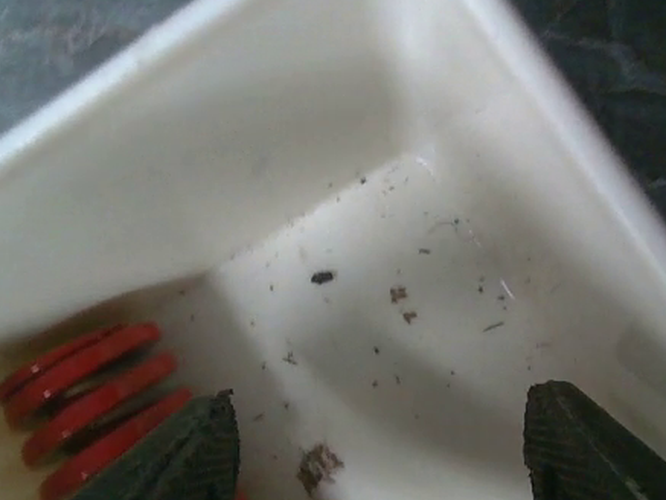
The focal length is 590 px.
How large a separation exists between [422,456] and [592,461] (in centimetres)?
5.5

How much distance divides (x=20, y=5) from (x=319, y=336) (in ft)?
0.34

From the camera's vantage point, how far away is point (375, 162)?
11.8cm

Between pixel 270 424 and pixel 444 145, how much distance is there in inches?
2.64

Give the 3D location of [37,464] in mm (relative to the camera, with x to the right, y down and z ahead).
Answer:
(-48, 35, 101)

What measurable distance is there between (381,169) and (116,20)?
0.07 metres

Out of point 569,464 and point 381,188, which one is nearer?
point 569,464

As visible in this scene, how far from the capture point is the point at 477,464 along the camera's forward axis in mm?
115

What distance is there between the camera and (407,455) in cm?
11.8

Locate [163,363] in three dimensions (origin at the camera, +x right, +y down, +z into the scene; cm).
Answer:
(-3.1, 2.1, 11.3)

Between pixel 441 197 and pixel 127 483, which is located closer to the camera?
pixel 127 483

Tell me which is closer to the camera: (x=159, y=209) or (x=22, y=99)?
(x=159, y=209)

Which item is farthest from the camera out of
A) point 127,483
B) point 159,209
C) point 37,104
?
point 37,104

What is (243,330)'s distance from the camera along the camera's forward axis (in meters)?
0.13

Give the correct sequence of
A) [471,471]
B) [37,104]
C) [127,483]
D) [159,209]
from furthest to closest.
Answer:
1. [37,104]
2. [471,471]
3. [159,209]
4. [127,483]

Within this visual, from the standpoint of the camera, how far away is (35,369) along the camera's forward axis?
0.11 meters

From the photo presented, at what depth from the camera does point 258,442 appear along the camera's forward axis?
0.13 m

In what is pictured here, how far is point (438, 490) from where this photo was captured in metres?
0.12

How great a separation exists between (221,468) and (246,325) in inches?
1.60

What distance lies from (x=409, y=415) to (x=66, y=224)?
0.244 ft

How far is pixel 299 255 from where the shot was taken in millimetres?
125

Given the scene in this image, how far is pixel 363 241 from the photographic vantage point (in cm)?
12.2

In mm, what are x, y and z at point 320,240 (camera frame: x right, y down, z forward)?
(-2, -2, 124)
